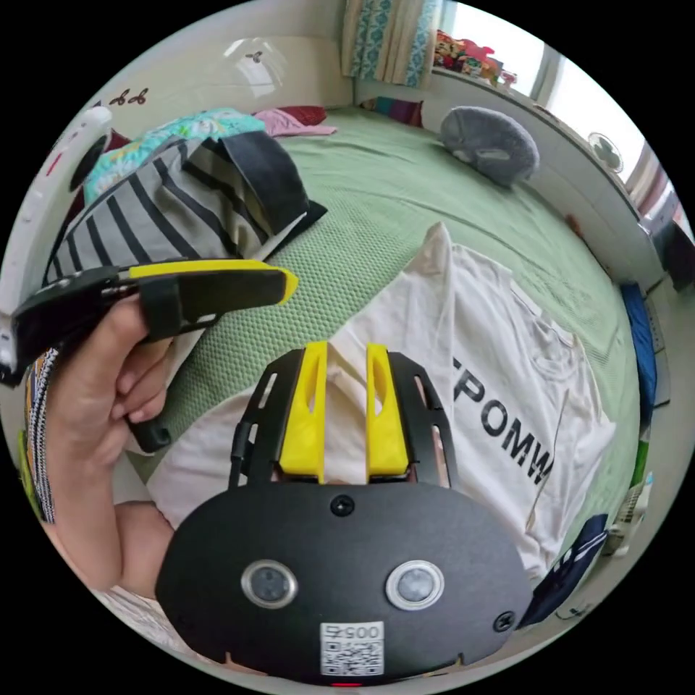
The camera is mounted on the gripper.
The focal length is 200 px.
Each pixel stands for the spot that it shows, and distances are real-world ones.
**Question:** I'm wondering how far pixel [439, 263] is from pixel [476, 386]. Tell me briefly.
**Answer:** 173 mm or so.

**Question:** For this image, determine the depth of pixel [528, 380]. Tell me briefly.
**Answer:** About 220 mm from the camera.

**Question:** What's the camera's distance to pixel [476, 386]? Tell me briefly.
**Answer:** 220 mm, roughly.

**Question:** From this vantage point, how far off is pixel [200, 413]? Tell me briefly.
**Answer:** Its depth is about 206 mm.

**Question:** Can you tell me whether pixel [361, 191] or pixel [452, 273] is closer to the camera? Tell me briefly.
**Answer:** Pixel [452, 273], it seems.

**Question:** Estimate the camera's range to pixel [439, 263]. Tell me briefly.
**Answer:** 253 mm from the camera.

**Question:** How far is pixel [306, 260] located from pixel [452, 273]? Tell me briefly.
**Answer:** Close to 206 mm.

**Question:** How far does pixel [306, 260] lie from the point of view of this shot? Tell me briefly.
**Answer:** It's about 264 mm away.

